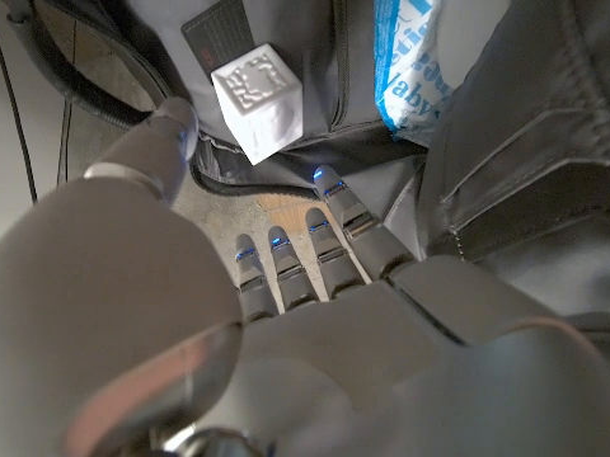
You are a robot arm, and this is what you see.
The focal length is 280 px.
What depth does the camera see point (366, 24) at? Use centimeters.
Around 21.8 centimeters.
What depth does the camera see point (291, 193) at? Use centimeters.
Around 32.7 centimeters.
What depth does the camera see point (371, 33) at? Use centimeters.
Around 22.3 centimeters.
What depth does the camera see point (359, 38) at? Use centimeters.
Around 22.8 centimeters.
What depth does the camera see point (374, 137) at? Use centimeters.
Around 32.7 centimeters.
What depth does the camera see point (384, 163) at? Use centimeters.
Around 29.4 centimeters.
